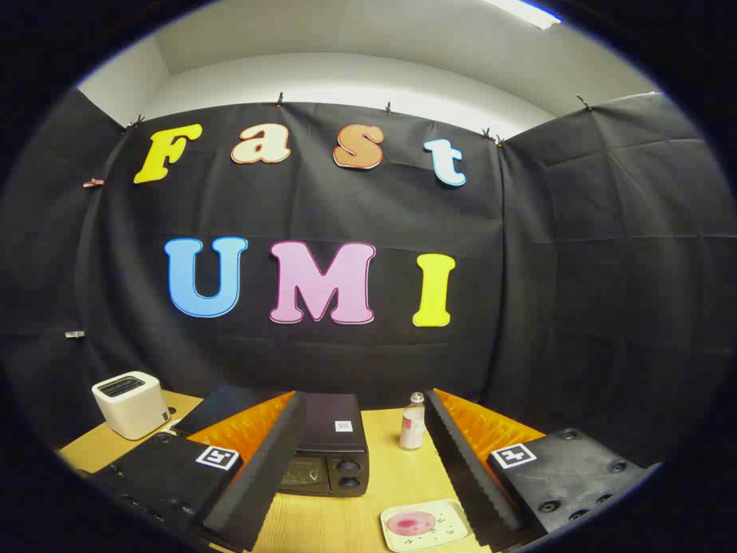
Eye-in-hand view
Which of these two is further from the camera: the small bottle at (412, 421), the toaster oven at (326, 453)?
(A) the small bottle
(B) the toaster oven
(A) the small bottle
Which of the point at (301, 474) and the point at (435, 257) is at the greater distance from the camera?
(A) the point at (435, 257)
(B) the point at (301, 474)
(A) the point at (435, 257)
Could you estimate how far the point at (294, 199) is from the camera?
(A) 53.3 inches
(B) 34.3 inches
(B) 34.3 inches
